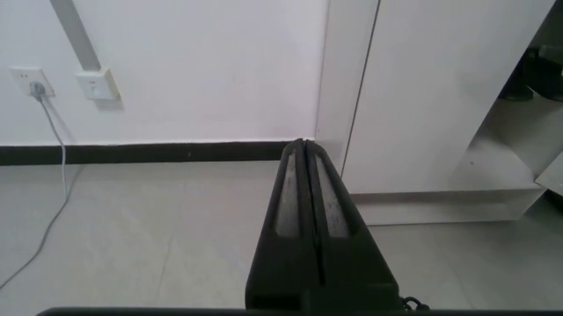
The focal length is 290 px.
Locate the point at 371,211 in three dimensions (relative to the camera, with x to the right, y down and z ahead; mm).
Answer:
(261, 140, 809)

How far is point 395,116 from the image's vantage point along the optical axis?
0.559 m

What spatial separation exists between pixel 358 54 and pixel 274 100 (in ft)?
1.326

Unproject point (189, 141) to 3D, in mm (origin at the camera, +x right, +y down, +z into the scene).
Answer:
(-287, -66, 920)

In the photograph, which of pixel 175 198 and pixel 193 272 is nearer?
pixel 193 272

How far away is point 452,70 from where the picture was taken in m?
0.503

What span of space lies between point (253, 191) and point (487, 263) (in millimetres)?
670

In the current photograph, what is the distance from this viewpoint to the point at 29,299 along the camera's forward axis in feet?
2.127

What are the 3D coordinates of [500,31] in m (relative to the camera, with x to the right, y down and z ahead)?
(0.363, -0.216, 0.463)

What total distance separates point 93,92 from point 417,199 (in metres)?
0.947

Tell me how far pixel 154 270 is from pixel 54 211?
0.377m

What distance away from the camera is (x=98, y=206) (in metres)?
0.830

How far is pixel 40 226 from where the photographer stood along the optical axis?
2.566 feet

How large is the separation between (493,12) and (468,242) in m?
0.609

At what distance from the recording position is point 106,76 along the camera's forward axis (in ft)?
2.459

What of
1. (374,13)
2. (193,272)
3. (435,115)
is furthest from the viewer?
(193,272)

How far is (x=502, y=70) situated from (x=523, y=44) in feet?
0.157

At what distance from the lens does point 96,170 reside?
92.7 cm

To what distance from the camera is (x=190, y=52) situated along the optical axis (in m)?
0.746

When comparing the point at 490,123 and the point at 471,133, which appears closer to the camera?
the point at 471,133

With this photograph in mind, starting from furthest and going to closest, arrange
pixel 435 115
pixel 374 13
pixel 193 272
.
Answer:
pixel 193 272 → pixel 435 115 → pixel 374 13

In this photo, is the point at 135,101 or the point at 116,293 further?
the point at 135,101

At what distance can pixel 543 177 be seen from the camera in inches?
27.83
